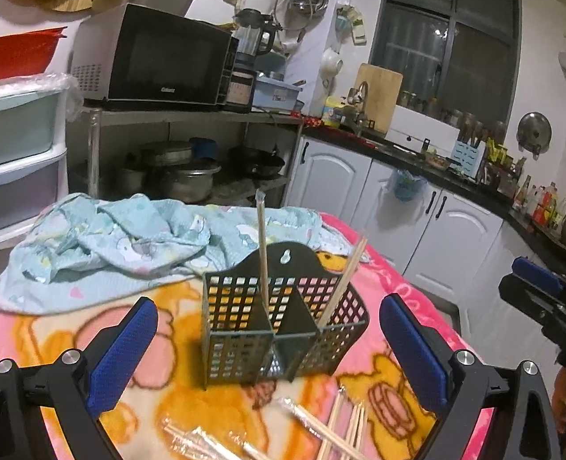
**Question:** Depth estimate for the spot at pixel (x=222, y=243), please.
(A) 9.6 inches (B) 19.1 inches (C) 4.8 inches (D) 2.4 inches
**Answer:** B

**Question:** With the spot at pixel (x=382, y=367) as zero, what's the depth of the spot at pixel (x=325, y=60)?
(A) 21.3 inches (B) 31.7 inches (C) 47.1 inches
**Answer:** C

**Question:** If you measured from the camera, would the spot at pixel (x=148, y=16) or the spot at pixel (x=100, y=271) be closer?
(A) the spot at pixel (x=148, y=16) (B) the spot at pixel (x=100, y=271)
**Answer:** B

